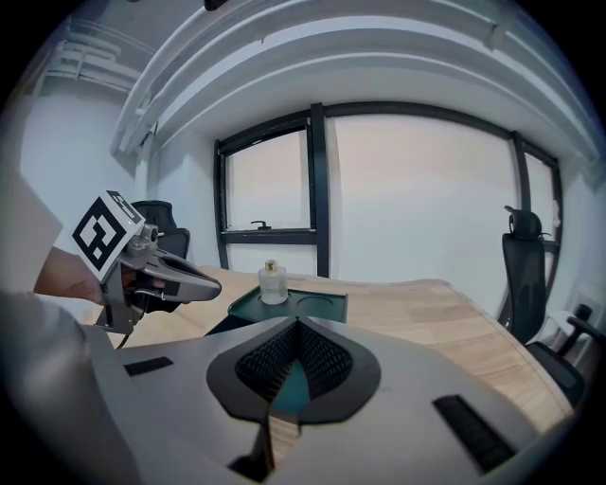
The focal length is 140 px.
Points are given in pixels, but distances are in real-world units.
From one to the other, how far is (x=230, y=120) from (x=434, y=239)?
5.176ft

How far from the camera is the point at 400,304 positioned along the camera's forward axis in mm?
358

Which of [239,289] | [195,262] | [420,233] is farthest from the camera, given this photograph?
[195,262]

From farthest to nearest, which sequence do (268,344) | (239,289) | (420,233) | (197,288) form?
(420,233) > (239,289) > (197,288) > (268,344)

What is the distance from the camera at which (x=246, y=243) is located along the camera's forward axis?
1.08 meters

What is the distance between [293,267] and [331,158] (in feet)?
2.52

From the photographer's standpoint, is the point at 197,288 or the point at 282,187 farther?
the point at 282,187

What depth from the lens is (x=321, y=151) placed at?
74.1 centimetres

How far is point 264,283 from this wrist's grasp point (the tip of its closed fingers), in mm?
209

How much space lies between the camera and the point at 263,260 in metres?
1.06

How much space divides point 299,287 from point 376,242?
0.57 metres

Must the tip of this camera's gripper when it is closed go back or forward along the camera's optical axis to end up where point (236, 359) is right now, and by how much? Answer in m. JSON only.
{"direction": "back", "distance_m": 0.056}

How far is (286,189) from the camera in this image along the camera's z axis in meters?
0.93

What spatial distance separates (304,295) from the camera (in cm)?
34.0

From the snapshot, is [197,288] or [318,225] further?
[318,225]

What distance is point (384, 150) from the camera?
69.7cm

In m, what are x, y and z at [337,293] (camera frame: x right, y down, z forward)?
(0.124, 0.164, 0.469)

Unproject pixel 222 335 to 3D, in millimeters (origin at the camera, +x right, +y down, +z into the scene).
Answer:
(-46, 53, 69)

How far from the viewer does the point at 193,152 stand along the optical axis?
79.9 cm

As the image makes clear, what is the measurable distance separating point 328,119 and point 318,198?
565 millimetres

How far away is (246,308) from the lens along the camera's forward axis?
291 millimetres

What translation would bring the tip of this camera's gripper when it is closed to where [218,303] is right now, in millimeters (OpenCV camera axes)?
(-265, 138, 305)

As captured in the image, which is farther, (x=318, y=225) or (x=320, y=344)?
(x=318, y=225)

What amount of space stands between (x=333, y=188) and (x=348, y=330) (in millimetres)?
879

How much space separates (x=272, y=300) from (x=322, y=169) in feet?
2.45

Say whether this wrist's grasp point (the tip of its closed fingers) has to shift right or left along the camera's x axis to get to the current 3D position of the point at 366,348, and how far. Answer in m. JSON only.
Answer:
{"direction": "right", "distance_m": 0.039}

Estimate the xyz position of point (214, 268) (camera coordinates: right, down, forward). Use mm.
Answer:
(-520, 139, 776)
